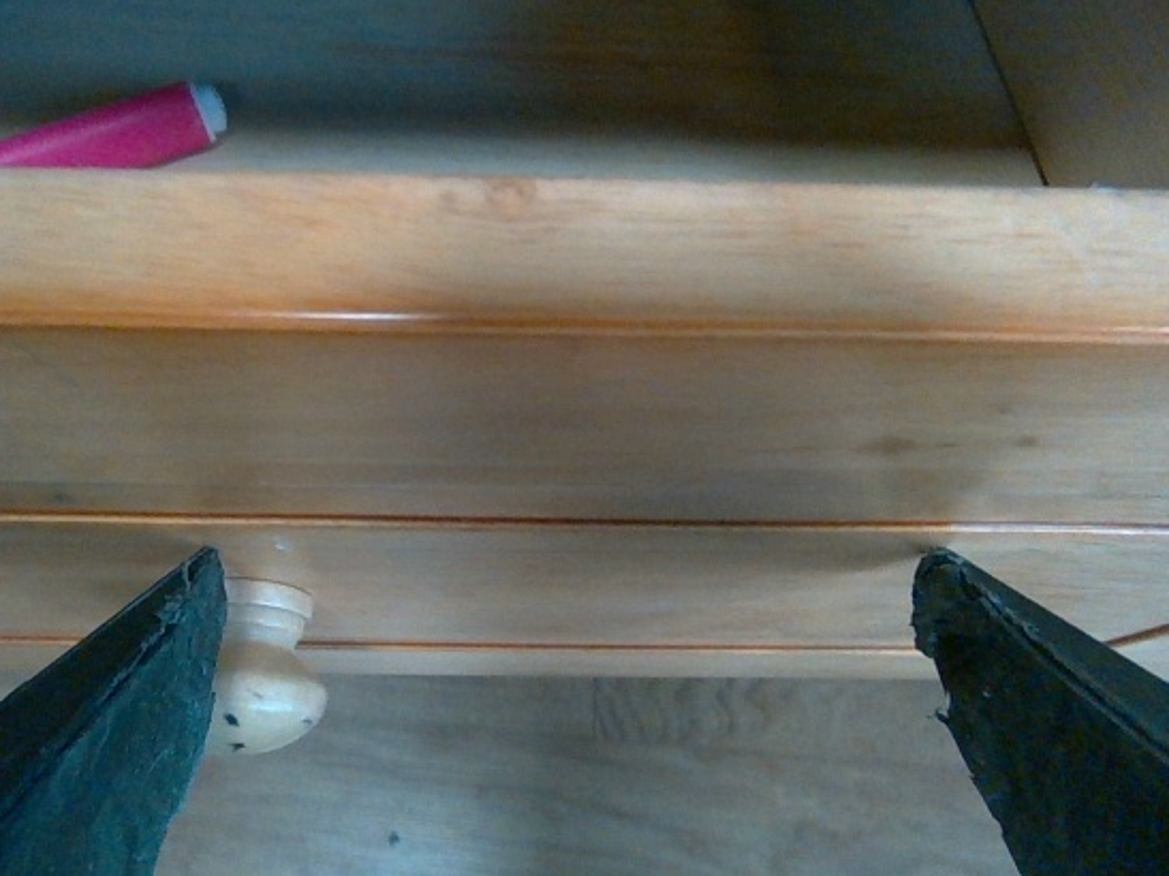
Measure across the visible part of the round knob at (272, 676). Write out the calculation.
Real size ≈ 2.0 cm
Endpoints: (264, 752), (282, 584)
Apparent size = √((282 - 264)² + (752 - 584)²) = 169 px
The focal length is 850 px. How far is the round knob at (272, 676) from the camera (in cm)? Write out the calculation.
Depth = focal length · real size / apparent size = 850 · 2.0 / 169 = 10.1 cm
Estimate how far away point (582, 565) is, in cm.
10.2
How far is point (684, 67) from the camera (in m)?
0.219
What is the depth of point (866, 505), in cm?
8.9
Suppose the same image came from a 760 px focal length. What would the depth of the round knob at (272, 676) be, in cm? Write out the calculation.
Depth = focal length · real size / apparent size = 760 · 2.0 / 169 = 9.0 cm
